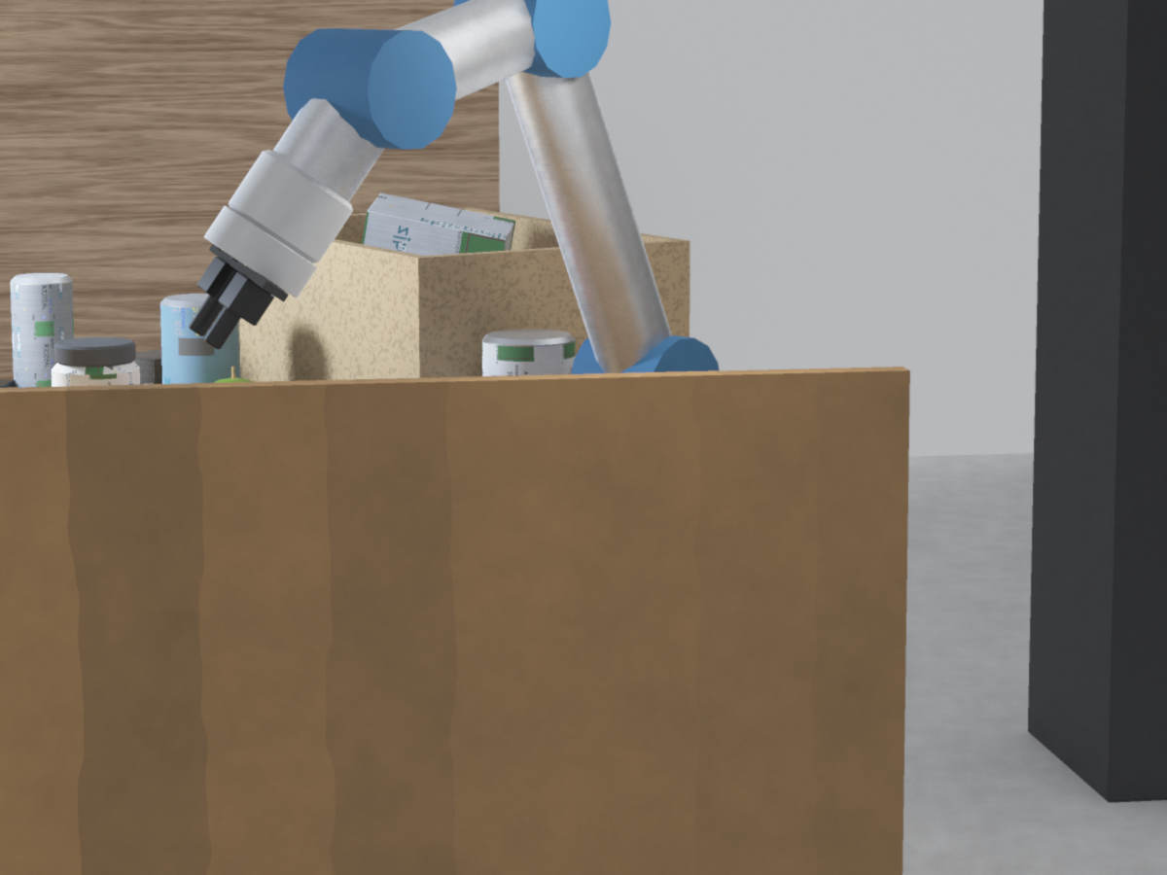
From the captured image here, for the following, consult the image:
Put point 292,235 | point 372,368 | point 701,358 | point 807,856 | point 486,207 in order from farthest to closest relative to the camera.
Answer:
point 486,207, point 372,368, point 701,358, point 807,856, point 292,235

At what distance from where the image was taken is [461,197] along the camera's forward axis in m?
4.09

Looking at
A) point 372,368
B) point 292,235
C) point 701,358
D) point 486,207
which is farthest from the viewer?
point 486,207

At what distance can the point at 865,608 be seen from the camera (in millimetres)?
2090

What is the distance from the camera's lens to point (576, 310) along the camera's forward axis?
2.51 m

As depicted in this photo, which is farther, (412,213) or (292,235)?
(412,213)

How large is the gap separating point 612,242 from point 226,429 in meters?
0.35

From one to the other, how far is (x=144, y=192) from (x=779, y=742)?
2131 millimetres

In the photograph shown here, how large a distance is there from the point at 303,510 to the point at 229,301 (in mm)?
160

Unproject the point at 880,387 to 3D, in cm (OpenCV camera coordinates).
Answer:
(20.2, -3.4, 206.6)

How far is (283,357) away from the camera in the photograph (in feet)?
8.72

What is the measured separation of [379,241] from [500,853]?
2.410 feet

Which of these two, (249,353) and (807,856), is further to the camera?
(249,353)

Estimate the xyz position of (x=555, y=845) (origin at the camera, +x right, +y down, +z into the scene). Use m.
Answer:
(-0.019, 0.280, 2.084)

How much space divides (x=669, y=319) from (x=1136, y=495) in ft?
6.23

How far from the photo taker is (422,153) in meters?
4.08

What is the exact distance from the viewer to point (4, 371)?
159.08 inches

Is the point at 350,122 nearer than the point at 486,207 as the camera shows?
Yes

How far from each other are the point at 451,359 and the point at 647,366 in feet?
0.89

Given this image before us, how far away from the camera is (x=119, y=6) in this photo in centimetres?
398.6

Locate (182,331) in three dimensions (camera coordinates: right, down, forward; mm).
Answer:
(-337, -89, 2552)

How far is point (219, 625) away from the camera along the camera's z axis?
202.5 cm

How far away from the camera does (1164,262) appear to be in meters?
4.26
